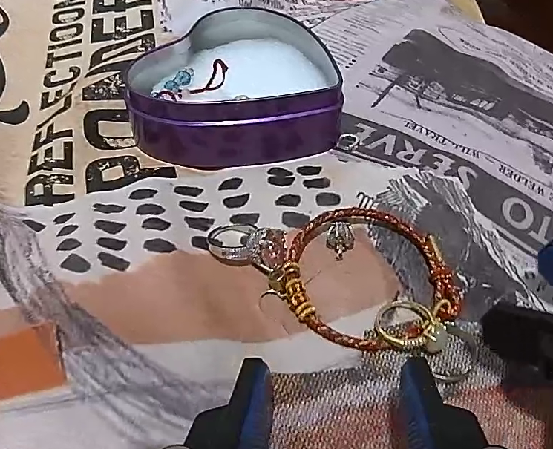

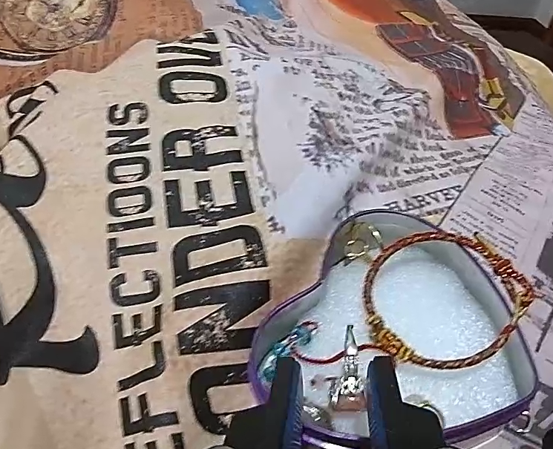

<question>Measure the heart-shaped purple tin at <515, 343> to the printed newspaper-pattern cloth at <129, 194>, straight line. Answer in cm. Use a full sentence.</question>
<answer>In the real scene, the heart-shaped purple tin at <515, 343> and the printed newspaper-pattern cloth at <129, 194> are separated by 18.0 centimetres, point to point.</answer>
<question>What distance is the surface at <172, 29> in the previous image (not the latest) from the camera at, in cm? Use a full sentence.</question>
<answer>The surface at <172, 29> in the previous image (not the latest) sits 25.6 centimetres from the camera.</answer>
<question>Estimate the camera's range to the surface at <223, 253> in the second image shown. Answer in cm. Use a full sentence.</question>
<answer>The surface at <223, 253> in the second image shown sits 19.6 centimetres from the camera.</answer>
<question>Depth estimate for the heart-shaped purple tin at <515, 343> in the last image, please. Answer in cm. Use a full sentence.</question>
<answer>The heart-shaped purple tin at <515, 343> in the last image is at a depth of 14.5 centimetres.</answer>
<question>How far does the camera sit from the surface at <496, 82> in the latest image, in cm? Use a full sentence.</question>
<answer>The surface at <496, 82> in the latest image is at a depth of 36.8 centimetres.</answer>
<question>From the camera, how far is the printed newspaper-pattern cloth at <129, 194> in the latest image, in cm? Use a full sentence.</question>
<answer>The printed newspaper-pattern cloth at <129, 194> in the latest image appears at a camera distance of 21.2 centimetres.</answer>
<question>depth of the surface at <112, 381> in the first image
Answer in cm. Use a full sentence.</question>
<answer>From the lens, the surface at <112, 381> in the first image is about 11.1 centimetres away.</answer>
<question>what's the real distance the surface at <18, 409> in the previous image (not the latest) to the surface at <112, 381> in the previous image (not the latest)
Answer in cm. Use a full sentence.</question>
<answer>The vector from the surface at <18, 409> in the previous image (not the latest) to the surface at <112, 381> in the previous image (not the latest) has a length of 2.8 centimetres.</answer>
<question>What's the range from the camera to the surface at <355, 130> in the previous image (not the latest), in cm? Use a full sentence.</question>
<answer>The camera depth at the surface at <355, 130> in the previous image (not the latest) is 21.9 centimetres.</answer>
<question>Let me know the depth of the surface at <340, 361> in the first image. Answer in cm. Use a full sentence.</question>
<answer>From the lens, the surface at <340, 361> in the first image is about 14.3 centimetres away.</answer>
